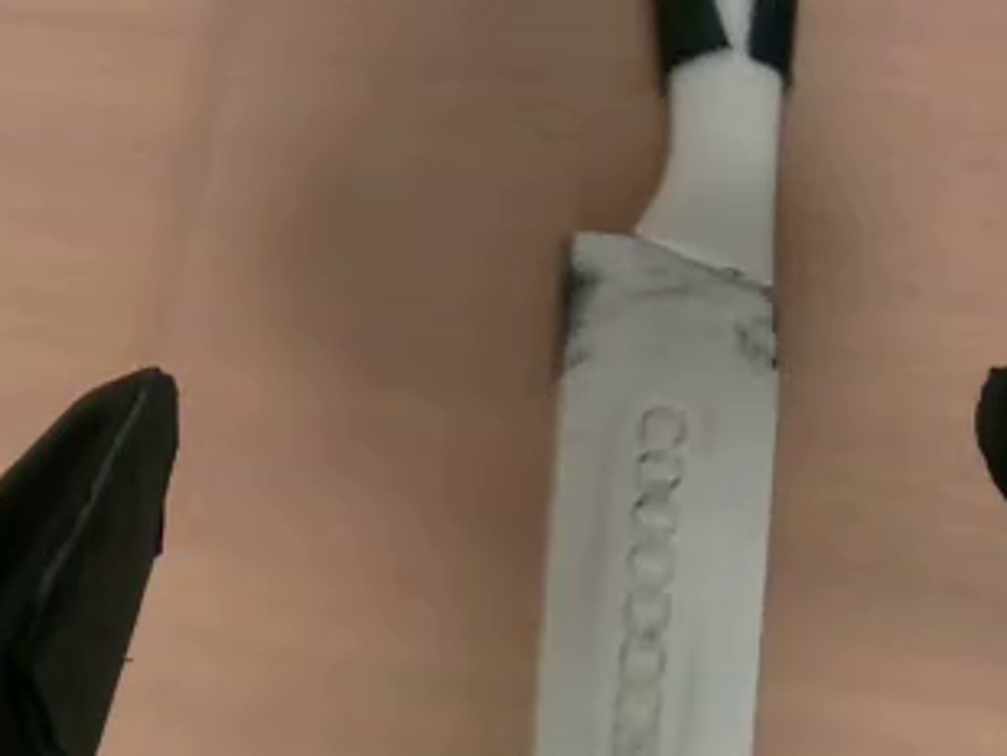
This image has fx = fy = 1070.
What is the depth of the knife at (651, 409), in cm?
23.6
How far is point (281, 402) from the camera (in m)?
0.245
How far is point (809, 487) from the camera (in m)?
0.239
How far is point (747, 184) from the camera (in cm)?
24.2
